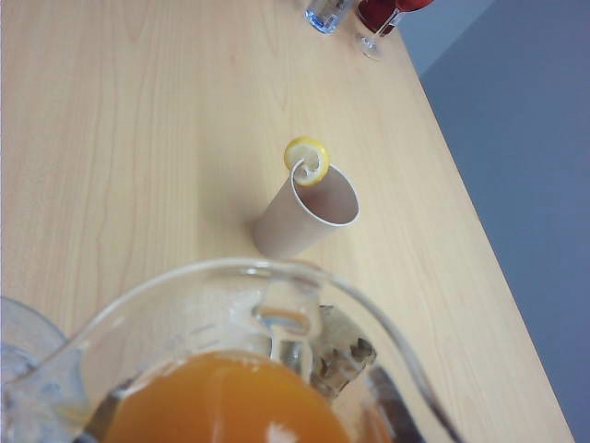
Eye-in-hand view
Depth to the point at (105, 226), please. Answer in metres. 0.344
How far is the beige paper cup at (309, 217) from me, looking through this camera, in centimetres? 35.0
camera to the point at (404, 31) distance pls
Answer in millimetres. 2235
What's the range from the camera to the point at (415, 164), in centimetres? 69.6
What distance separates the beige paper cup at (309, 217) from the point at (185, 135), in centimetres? 18.2
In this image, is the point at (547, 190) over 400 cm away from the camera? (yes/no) No.
